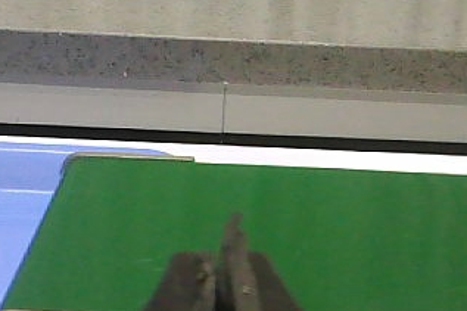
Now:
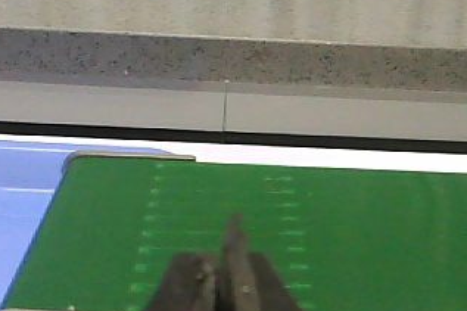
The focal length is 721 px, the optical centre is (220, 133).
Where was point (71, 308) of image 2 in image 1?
[70, 309]
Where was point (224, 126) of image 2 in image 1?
[223, 127]
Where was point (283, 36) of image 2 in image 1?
[282, 37]
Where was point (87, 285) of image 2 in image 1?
[86, 286]
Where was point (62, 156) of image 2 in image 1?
[61, 158]
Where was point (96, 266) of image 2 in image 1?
[95, 267]
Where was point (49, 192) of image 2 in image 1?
[48, 193]
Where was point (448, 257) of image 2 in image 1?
[446, 258]
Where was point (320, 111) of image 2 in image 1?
[319, 112]
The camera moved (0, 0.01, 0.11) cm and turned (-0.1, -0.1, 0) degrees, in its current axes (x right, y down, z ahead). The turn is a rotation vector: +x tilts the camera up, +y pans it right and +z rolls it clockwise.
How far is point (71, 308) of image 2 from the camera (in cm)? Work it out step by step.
In image 1: (70, 309)
Lens distortion: small
Without the rotation = (70, 309) rotated by (0.1, 0.1, 0) degrees = (71, 308)
Shift in x = 71 - 71 = 0 px, too small to triangulate
Depth ~ 30.4 cm
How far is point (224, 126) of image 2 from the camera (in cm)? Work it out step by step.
In image 1: (223, 127)
Lens distortion: small
Without the rotation = (223, 127) rotated by (0.1, 0.1, 0) degrees = (224, 126)
Shift in x = 224 - 224 = 0 px, too small to triangulate
Depth ~ 62.7 cm
